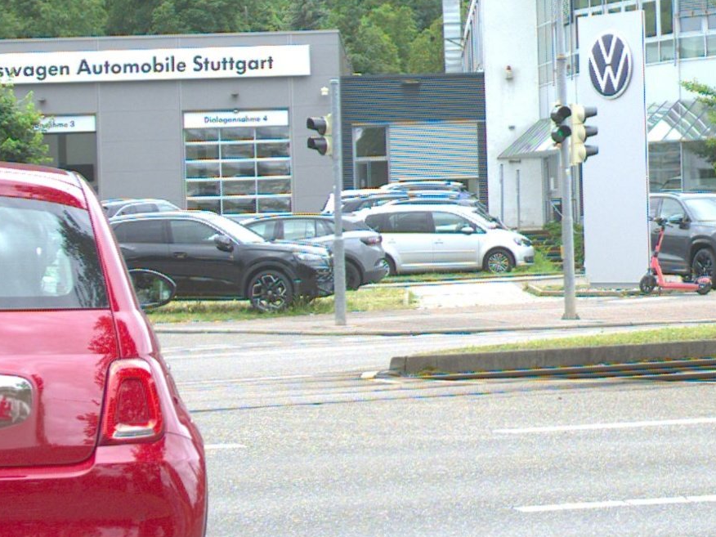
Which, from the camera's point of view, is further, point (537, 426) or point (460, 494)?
point (537, 426)

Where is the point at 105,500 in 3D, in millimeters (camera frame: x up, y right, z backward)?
(-600, -657, -7347)

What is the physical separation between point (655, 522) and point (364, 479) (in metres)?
1.98

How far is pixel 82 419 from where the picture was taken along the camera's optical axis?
7.47 metres

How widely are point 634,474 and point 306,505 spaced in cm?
191

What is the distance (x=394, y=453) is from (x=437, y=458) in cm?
33

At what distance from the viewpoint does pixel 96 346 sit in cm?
759

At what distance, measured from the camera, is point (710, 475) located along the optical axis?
13.6 meters

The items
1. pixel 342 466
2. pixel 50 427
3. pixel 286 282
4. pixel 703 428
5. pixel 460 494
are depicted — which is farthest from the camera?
pixel 286 282

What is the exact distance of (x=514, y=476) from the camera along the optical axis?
44.2ft

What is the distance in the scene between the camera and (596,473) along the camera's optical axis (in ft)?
44.4

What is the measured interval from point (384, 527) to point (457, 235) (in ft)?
168

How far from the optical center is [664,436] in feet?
50.3

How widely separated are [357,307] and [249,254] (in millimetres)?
1820

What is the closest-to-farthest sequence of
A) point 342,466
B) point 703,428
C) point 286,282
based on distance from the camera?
point 342,466 < point 703,428 < point 286,282

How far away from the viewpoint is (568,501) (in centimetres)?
1254

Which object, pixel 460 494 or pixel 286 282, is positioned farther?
pixel 286 282

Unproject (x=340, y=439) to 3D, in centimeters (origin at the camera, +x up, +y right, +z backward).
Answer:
(-95, -10, -1568)

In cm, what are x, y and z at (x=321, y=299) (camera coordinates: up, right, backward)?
(-46, -54, -4254)

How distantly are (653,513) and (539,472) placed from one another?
5.34 ft

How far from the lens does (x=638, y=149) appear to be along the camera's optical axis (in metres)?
46.0

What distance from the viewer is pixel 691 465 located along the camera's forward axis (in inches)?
544
